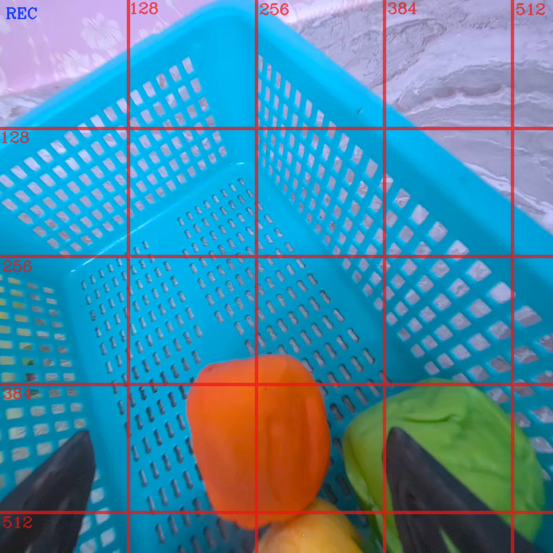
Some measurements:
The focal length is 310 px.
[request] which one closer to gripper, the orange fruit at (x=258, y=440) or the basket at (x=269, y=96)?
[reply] orange fruit
